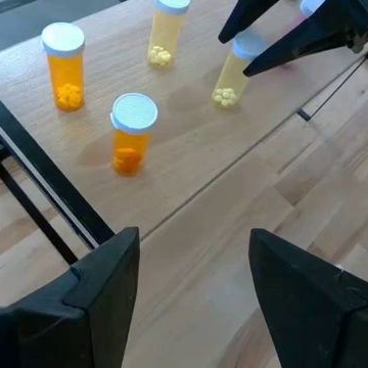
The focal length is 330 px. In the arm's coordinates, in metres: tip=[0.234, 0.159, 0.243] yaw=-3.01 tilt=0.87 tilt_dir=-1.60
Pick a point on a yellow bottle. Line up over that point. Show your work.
Yellow bottle: at (230, 76)
Going straight down, the gripper lands at: (133, 328)
Gap right in the picture ≈ 0.051 m
Gap up in the picture ≈ 0.165 m
Picture right, in the arm's axes = (cos(yaw), sin(yaw)) = (cos(-3.01), sin(-3.01)) = (-0.991, -0.131)
Picture up, in the arm's axes = (-sin(yaw), cos(yaw)) = (0.131, -0.991)
Move = gap right * picture right + gap up * picture up = 0.051 * (-0.991, -0.131) + 0.165 * (0.131, -0.991) = (-0.029, -0.170) m
Goal = tip + move = (0.234, 0.159) + (-0.029, -0.170) = (0.205, -0.011) m
Distance to move = sqrt((-0.029)^2 + (-0.170)^2) = 0.172 m
Already lined up (within 0.02 m)? 0.172 >= 0.02, so no
